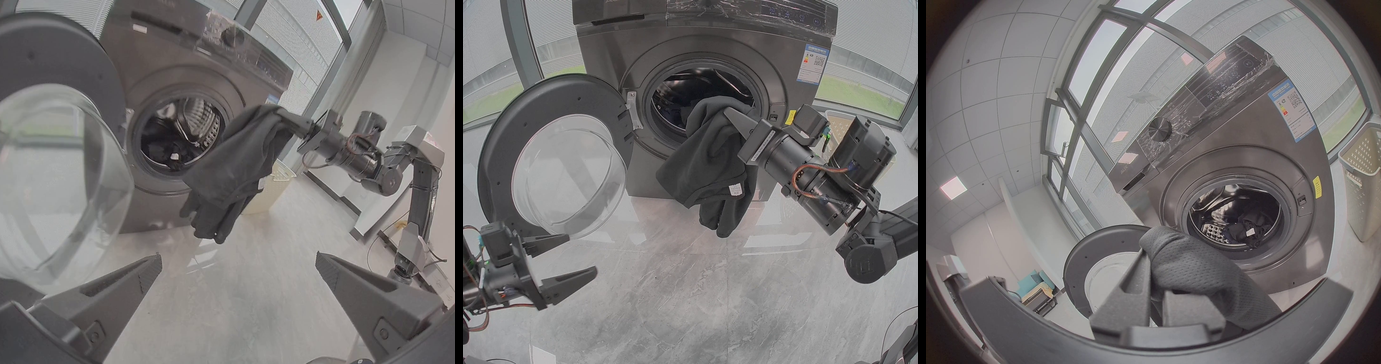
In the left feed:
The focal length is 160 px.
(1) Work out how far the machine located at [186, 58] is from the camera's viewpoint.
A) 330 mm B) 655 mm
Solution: A)
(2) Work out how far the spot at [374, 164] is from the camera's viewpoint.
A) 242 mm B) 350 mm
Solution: A)
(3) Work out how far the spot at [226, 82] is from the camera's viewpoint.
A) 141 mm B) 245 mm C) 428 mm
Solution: C)
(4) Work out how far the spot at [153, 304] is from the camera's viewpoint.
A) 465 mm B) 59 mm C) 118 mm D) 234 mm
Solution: A)
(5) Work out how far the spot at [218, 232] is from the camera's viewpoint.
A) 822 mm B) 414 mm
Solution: B)
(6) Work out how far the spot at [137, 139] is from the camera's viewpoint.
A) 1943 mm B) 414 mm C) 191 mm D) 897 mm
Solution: B)
